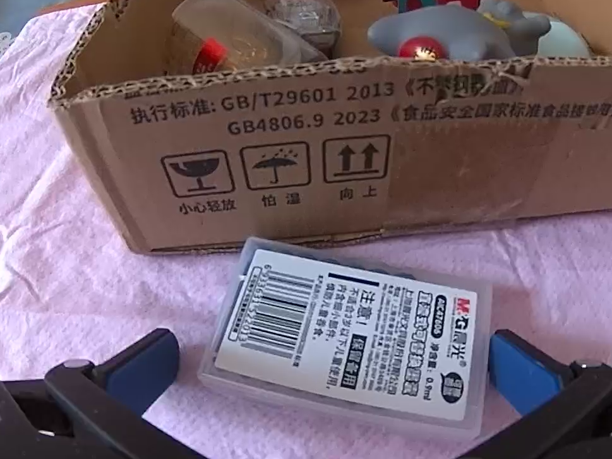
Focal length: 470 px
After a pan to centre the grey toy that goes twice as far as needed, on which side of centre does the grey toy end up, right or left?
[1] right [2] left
2
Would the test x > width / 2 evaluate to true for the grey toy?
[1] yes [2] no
1
